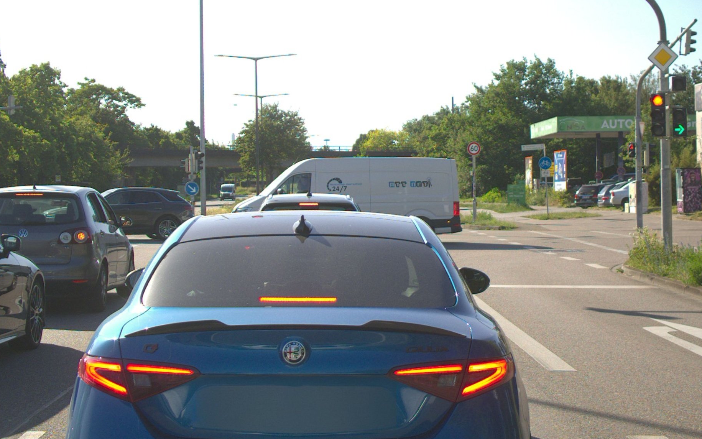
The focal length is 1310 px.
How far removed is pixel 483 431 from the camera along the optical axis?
4.65 meters

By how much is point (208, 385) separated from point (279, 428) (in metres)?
0.29

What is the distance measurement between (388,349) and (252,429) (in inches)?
23.0

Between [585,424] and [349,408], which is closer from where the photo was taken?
[349,408]

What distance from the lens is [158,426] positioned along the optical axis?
15.2 ft

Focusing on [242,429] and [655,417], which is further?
[655,417]

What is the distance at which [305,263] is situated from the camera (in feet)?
16.5

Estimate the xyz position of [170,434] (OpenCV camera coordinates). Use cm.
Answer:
(-63, 75, 462)

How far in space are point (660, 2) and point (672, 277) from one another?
571 cm

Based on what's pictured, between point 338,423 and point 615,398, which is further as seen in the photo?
point 615,398

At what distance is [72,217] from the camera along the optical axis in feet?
52.6

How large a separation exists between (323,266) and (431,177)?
33363 mm

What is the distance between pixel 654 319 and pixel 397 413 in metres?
12.1

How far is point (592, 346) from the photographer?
13.2 meters

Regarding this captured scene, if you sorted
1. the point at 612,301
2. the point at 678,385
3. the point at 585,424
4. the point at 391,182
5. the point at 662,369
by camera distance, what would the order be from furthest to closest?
the point at 391,182 > the point at 612,301 > the point at 662,369 > the point at 678,385 > the point at 585,424

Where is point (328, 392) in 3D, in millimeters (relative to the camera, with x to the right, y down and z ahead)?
(-78, 599, 4604)

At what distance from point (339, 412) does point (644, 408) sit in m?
5.28

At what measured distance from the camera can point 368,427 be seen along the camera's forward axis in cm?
461

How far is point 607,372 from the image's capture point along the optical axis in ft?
37.0

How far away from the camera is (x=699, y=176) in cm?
5548

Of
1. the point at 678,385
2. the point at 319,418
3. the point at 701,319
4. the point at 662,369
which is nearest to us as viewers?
the point at 319,418

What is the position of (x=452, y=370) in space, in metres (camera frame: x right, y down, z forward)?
(0.36, 0.53, 4.66)

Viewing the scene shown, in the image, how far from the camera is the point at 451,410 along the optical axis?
4592mm
